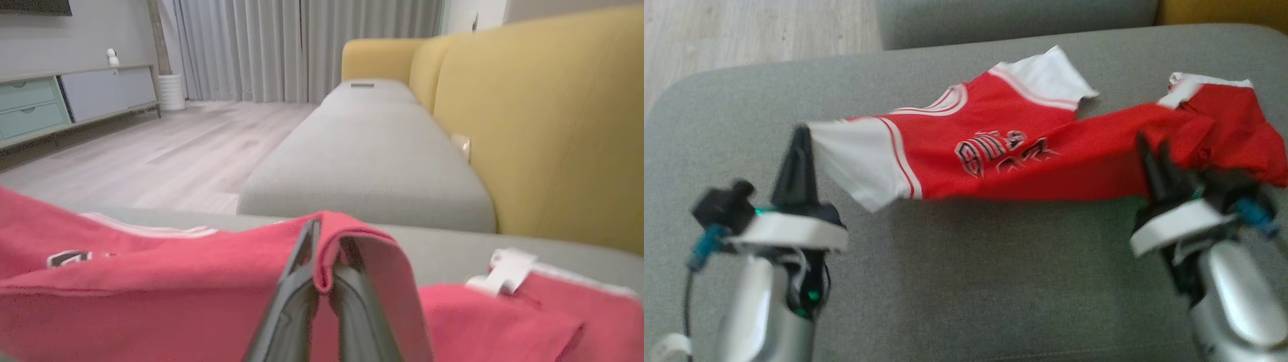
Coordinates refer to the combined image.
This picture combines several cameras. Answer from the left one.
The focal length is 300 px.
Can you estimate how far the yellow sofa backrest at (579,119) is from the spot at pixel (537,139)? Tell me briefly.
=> Approximately 7.6cm.
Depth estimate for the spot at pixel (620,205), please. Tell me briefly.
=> The spot at pixel (620,205) sits about 47.1cm away.
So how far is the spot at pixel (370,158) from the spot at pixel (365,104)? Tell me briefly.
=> Best guess: 72.7cm.
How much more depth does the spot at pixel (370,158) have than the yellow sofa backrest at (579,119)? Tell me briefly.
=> The gap is 27.0cm.
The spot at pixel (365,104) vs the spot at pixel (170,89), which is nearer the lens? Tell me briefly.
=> The spot at pixel (365,104) is in front.
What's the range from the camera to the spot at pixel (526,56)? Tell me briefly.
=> Depth: 61.6cm.
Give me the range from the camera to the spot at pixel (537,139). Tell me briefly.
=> 53.0cm, roughly.
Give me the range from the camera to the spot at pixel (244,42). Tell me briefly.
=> Maybe 366.8cm.
